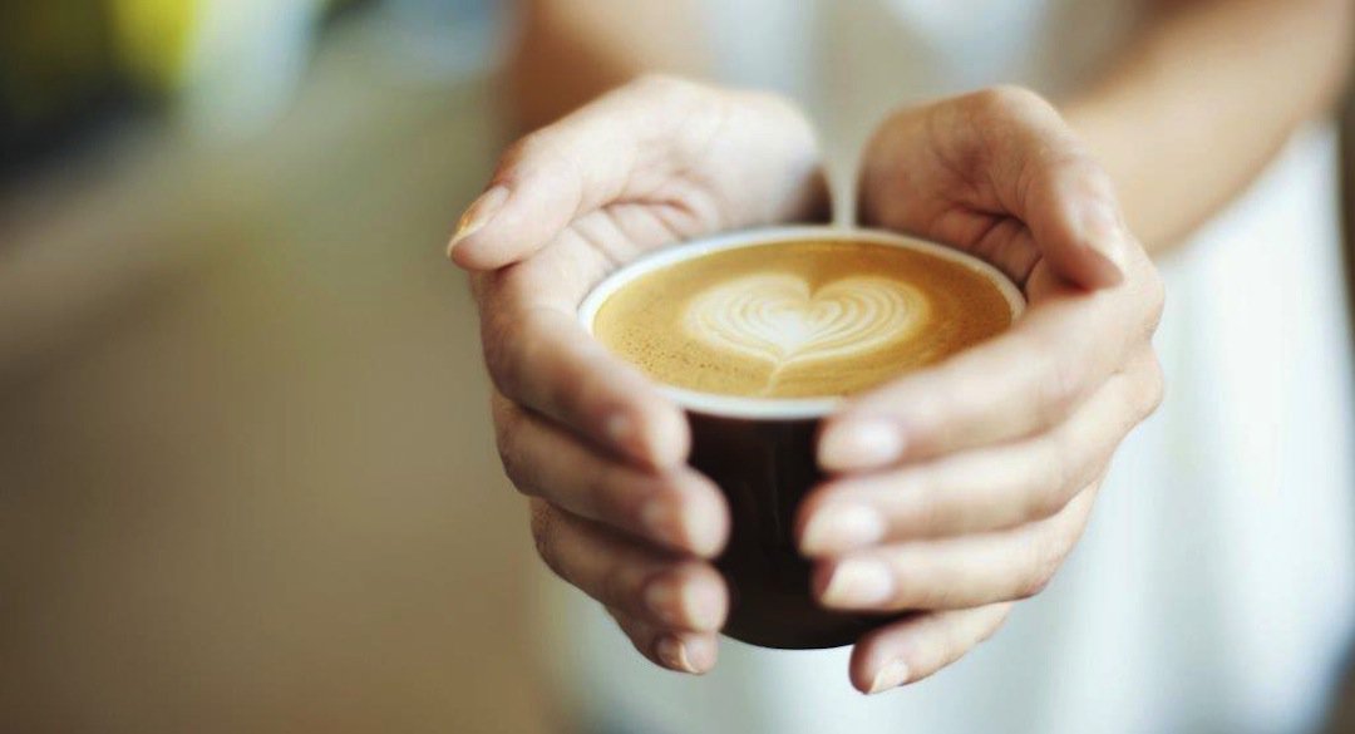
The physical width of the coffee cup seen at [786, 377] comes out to 3.7 inches.
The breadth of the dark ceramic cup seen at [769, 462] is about 3.3 inches.
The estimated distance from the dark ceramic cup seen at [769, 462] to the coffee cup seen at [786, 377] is 1.3 inches.
